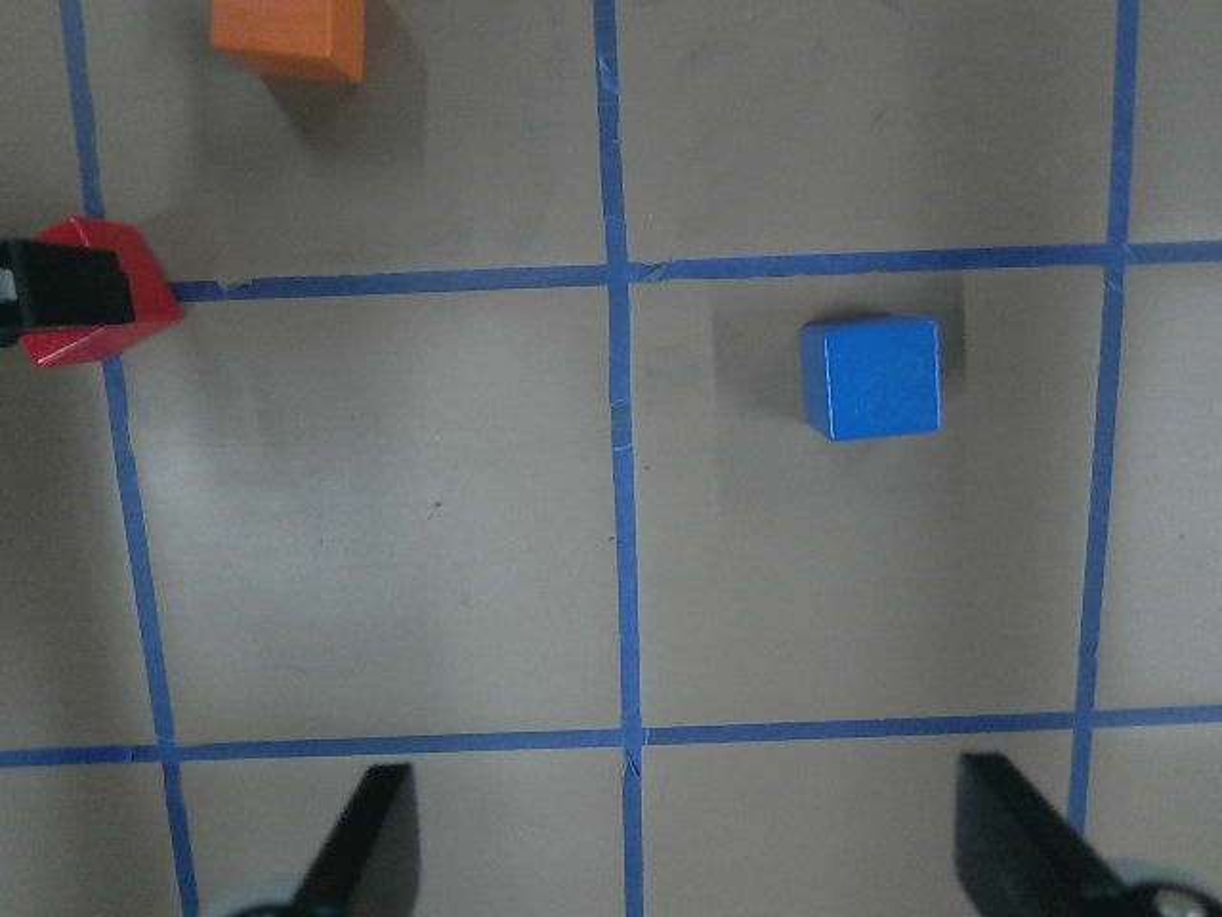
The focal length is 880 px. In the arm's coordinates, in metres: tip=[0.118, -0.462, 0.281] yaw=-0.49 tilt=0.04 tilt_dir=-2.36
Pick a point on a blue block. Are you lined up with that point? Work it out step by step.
Blue block: at (871, 381)
Where the gripper would land: (646, 502)
Gap right in the image ≈ 0.098 m
Gap up in the image ≈ 0.061 m
Image right, in the arm's axes = (cos(yaw), sin(yaw)) = (cos(-0.49), sin(-0.49)) = (0.882, -0.471)
Image up, in the arm's axes = (-sin(yaw), cos(yaw)) = (0.471, 0.882)
Move = gap right * image right + gap up * image up = 0.098 * (0.882, -0.471) + 0.061 * (0.471, 0.882) = (0.115, 0.008) m
Goal = tip + move = (0.118, -0.462) + (0.115, 0.008) = (0.233, -0.454) m
Distance to move = sqrt(0.115^2 + 0.008^2) = 0.115 m
Lined up (within 0.02 m)? 0.115 >= 0.02, so no
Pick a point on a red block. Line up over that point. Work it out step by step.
Red block: at (86, 344)
Where the gripper would land: (646, 502)
Gap right in the image ≈ -0.242 m
Gap up in the image ≈ 0.083 m
Image right, in the arm's axes = (cos(yaw), sin(yaw)) = (cos(-0.49), sin(-0.49)) = (0.882, -0.471)
Image up, in the arm's axes = (-sin(yaw), cos(yaw)) = (0.471, 0.882)
Move = gap right * image right + gap up * image up = -0.242 * (0.882, -0.471) + 0.083 * (0.471, 0.882) = (-0.174, 0.187) m
Goal = tip + move = (0.118, -0.462) + (-0.174, 0.187) = (-0.056, -0.275) m
Distance to move = sqrt((-0.174)^2 + 0.187^2) = 0.255 m
Already lined up (within 0.02 m)? 0.255 >= 0.02, so no
